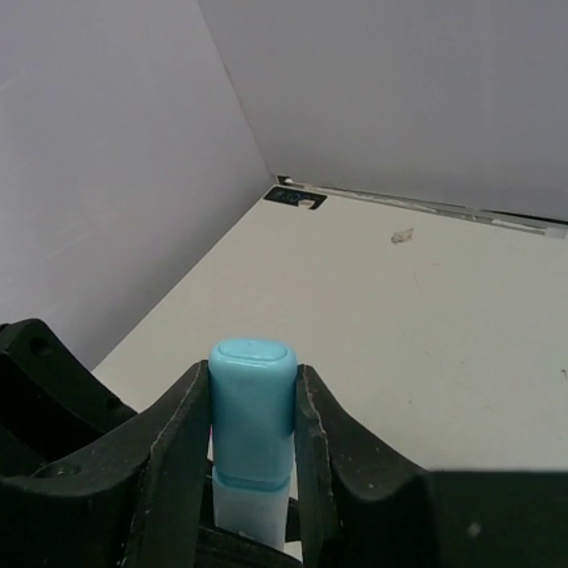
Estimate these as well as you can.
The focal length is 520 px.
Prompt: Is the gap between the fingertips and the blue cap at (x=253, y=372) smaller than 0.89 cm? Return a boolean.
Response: False

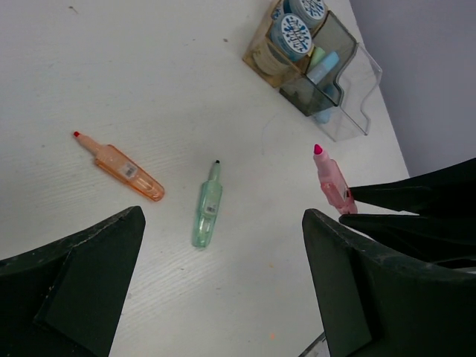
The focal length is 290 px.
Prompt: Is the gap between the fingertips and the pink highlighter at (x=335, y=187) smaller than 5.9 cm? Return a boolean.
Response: False

